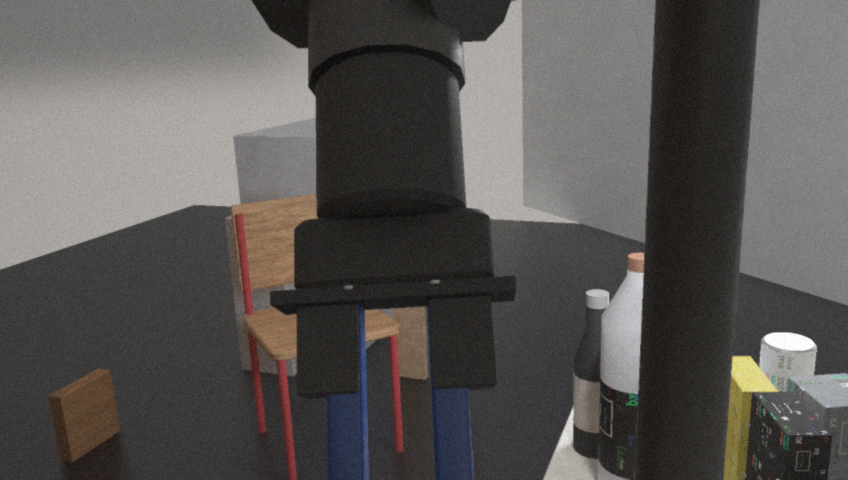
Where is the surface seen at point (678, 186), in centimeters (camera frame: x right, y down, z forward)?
(17.8, -3.7, 52.0)

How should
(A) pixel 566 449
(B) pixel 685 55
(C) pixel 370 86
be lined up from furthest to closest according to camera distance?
1. (A) pixel 566 449
2. (B) pixel 685 55
3. (C) pixel 370 86

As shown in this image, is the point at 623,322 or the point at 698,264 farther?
the point at 623,322

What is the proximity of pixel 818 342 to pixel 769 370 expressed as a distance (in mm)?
2516

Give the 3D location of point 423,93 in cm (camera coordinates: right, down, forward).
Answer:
(0.0, -5.8, 29.3)

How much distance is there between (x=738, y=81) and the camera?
49.9 centimetres

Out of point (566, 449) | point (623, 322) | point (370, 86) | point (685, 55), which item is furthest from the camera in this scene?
point (566, 449)

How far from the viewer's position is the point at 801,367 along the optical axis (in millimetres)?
1081

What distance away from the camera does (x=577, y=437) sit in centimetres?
103.4

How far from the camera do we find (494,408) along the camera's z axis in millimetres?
2825

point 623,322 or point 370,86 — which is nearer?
point 370,86

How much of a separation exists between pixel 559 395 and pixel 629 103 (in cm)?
260.5

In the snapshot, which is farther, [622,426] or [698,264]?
[622,426]

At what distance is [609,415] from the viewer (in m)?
0.903

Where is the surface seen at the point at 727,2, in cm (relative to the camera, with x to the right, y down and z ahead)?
(19.8, -15.5, 48.4)

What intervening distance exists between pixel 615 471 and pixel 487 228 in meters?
0.714

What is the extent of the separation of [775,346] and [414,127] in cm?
98.2

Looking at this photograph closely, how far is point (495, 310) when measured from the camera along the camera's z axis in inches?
151.13

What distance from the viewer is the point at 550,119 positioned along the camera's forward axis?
566.4 cm

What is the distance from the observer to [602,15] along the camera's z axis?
16.308 feet

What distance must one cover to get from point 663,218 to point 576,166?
5.052 metres

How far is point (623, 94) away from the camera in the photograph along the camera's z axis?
16.098 feet

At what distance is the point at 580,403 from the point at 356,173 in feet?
2.660
